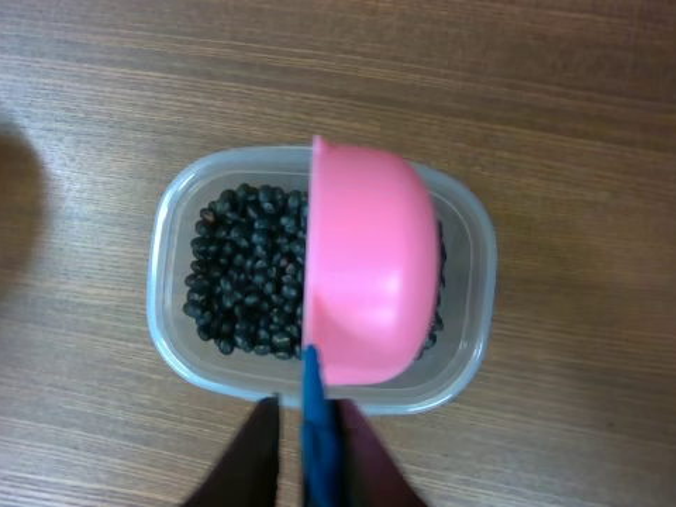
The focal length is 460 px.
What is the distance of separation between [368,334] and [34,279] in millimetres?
259

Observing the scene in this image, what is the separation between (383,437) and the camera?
287 mm

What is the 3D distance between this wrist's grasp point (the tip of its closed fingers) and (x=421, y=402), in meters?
0.132

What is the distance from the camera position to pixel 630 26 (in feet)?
0.929

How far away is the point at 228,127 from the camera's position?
28.1cm

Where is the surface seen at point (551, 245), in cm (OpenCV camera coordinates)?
(12.9, -0.5, 28.5)

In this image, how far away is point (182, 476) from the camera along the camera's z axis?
286mm

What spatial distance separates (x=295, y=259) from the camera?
0.253 metres

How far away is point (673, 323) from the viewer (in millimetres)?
287

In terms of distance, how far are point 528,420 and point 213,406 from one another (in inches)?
7.72

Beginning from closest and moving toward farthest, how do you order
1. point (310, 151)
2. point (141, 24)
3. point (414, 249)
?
point (414, 249) → point (310, 151) → point (141, 24)

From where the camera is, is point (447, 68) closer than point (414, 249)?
No

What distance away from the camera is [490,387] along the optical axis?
11.29 inches

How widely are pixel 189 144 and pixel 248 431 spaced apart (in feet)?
0.791

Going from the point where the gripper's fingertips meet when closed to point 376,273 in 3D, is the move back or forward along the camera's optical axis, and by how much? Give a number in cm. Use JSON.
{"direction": "forward", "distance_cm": 2.6}

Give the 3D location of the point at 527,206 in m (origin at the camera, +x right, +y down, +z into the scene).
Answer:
(0.114, -0.029, 0.285)

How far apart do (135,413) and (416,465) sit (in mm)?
180

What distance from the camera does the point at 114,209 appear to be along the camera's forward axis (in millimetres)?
281

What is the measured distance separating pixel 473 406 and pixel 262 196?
0.595ft

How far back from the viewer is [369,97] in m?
0.282

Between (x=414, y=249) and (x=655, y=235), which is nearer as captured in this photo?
(x=414, y=249)

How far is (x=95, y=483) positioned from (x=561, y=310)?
31.5cm

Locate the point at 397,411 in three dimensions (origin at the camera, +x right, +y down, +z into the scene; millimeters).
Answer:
(28, 74, 215)

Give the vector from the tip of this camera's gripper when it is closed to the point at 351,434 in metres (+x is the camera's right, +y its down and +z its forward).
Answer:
(0.009, -0.005, -0.019)

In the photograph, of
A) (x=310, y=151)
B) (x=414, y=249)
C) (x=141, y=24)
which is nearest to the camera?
(x=414, y=249)

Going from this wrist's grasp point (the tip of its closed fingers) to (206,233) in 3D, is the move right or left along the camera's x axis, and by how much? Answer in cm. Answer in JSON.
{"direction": "left", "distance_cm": 6.2}

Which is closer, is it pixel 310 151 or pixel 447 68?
pixel 310 151
